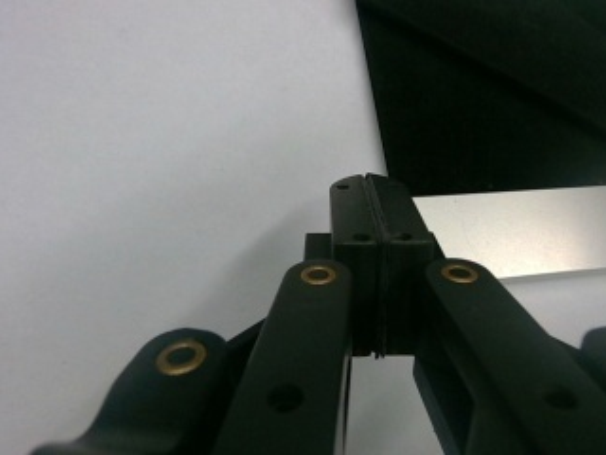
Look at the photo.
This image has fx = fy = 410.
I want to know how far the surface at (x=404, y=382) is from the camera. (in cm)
About 11.5 cm.
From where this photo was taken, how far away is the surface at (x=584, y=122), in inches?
The depth is 5.9 in.
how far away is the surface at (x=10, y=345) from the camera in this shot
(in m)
About 0.113 m from the camera.
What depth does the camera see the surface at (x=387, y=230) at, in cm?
The surface at (x=387, y=230) sits about 7.9 cm away.
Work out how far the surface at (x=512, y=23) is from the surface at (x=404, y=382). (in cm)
I'd say 15.2 cm.
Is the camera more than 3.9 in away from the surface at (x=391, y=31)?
yes
